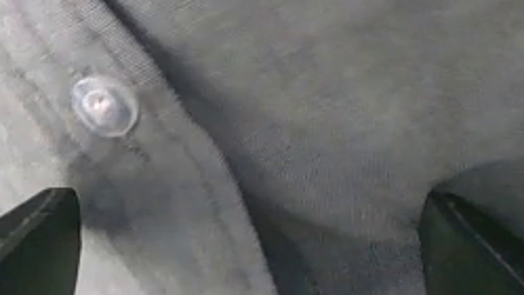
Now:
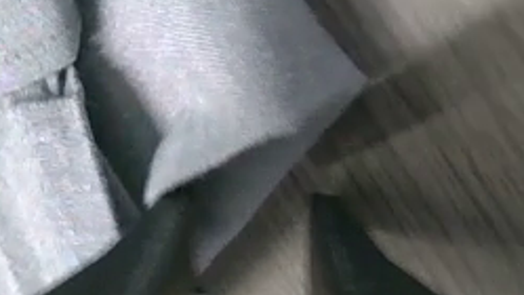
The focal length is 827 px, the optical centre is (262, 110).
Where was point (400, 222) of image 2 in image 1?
out of view
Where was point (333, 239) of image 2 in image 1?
on the gripper
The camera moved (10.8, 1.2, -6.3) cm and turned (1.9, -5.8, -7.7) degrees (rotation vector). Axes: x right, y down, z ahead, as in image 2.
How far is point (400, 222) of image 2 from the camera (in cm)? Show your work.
Same point in image 1: out of view, so can't triangulate
Depth ≈ 14.5 cm
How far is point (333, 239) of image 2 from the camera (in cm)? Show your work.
Same point in image 1: it moves with the camera, so can't triangulate
Depth ≈ 11.4 cm
